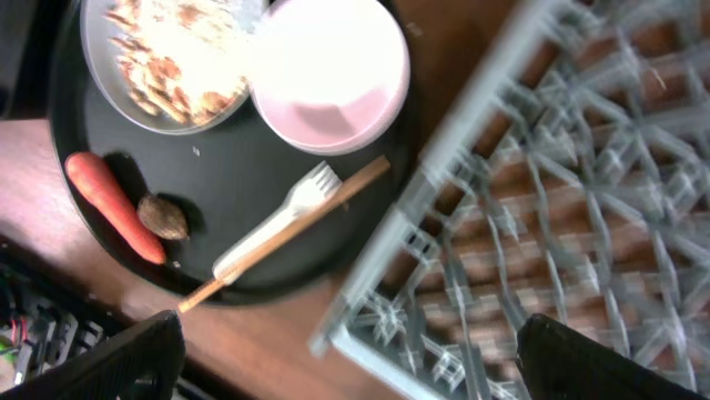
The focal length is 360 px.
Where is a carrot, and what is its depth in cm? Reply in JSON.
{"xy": [90, 173], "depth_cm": 34.6}
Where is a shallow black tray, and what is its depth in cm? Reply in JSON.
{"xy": [225, 170], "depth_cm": 34.5}
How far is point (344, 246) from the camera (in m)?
0.320
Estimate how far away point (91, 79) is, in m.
0.368
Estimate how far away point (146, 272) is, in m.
0.361
